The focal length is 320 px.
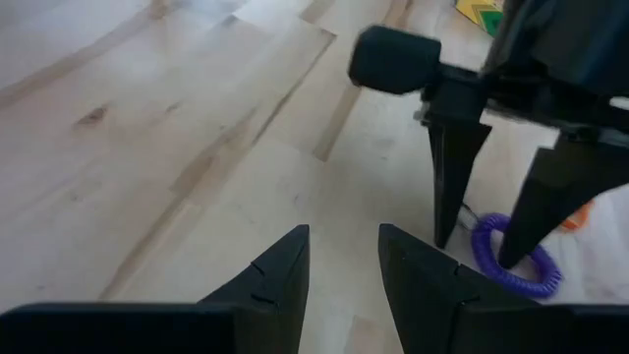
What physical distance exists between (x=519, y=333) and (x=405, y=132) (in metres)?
0.21

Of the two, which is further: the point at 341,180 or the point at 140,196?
the point at 341,180

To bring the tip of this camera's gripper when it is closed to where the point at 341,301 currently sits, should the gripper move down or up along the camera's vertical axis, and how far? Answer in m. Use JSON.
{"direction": "down", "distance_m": 0.039}

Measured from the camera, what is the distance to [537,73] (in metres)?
0.14

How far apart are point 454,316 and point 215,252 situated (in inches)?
4.59

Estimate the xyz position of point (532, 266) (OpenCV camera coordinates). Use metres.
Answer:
(0.131, 0.053, 0.193)

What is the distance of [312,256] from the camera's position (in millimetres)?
162

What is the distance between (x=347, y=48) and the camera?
0.953 ft

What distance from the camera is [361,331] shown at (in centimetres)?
14.6

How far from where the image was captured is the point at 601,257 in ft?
0.71

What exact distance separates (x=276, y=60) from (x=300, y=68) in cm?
2.0

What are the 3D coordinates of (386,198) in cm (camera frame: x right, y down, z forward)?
(4.3, 1.1, 19.7)

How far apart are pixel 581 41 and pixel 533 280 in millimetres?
134

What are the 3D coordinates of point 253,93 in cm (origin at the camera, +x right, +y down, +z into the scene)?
(-4.5, -6.0, 22.2)

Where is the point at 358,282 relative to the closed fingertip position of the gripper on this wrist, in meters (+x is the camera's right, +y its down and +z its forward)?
(0.010, 0.032, 0.050)

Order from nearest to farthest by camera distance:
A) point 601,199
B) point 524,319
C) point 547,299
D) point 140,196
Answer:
point 524,319
point 140,196
point 547,299
point 601,199

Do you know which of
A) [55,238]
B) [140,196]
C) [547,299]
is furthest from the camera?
[547,299]

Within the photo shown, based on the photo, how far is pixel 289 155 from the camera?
0.647 feet

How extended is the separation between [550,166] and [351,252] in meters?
0.12

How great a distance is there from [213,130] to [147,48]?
0.291 feet

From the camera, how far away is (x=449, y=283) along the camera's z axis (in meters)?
0.07

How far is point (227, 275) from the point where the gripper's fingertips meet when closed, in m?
0.07

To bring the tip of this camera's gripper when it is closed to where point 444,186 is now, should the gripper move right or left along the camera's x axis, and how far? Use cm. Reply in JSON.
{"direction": "right", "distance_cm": 5.8}

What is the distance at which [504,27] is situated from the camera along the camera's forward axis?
0.15 m

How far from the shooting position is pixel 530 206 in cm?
17.2

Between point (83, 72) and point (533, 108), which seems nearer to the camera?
point (533, 108)

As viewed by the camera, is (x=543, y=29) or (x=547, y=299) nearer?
(x=543, y=29)
